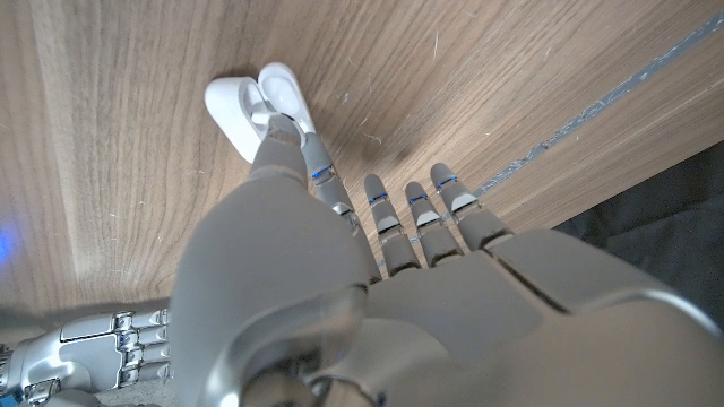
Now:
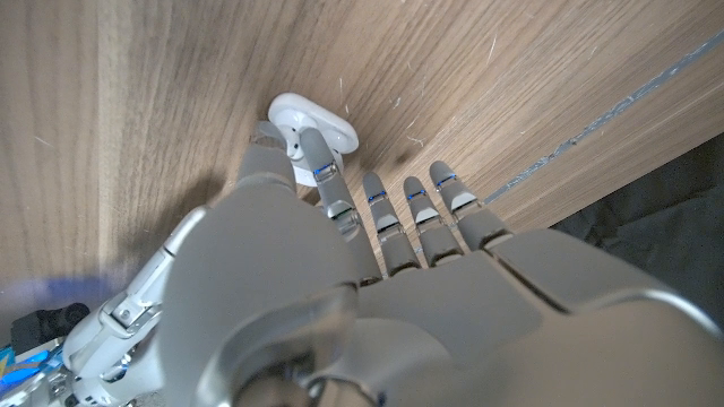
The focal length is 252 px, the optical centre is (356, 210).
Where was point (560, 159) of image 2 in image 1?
[536, 164]
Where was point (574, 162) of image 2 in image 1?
[552, 167]
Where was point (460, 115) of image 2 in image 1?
[416, 114]
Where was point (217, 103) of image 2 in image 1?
[161, 92]
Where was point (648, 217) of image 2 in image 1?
[639, 229]
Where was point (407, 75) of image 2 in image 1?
[351, 70]
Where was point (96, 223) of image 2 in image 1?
[62, 205]
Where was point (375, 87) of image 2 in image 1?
[319, 82]
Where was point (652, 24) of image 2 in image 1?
[607, 26]
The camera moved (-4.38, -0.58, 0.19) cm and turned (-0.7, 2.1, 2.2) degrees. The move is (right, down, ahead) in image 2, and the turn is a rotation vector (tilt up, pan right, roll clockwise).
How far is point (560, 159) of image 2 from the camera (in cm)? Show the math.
Match in image 1: (536, 164)
Lens distortion: small
Corrected for the turn = (536, 164) rotated by (0.7, -2.1, -2.2) degrees = (521, 155)
Disparity in x = 521 - 560 = -39 px
Pixels from centre = 521 - 356 = 165 px
Depth = (focal length · move right - pixels from centre · move ahead) / disparity = (252 · (-4.38) - 165 · 0.19) / (-39) = (-1103.76 - 31.35) / (-39) = -1135.11 / (-39) = 29.1 cm
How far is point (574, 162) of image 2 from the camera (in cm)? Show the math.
Match in image 1: (552, 167)
Lens distortion: small
Corrected for the turn = (552, 167) rotated by (0.7, -2.1, -2.2) degrees = (536, 158)
Disparity in x = 536 - 574 = -38 px
Pixels from centre = 536 - 356 = 180 px
Depth = (focal length · move right - pixels from centre · move ahead) / disparity = (252 · (-4.38) - 180 · 0.19) / (-38) = (-1103.76 - 34.2) / (-38) = -1137.96 / (-38) = 29.9 cm
